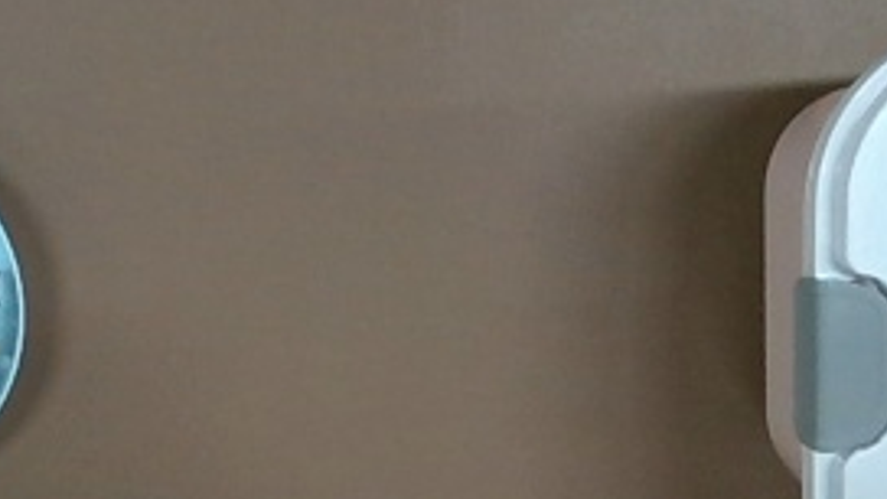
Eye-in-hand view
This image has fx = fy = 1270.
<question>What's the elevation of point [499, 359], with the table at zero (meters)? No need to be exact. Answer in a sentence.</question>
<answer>It's 0.00 metres up.</answer>
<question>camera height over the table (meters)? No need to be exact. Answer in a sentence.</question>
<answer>The camera is at 0.61 metres.</answer>
